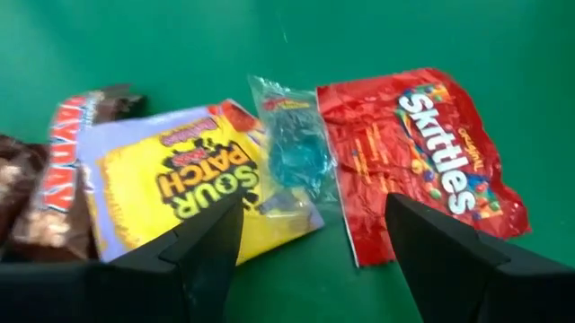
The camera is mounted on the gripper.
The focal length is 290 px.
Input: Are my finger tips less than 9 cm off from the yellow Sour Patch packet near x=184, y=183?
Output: Yes
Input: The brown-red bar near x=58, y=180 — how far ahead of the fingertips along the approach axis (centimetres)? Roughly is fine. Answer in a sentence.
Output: Depth-wise, along the approach, the brown-red bar near x=58, y=180 lies in front of the fingers by 1 cm.
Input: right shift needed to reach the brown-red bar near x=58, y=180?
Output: No
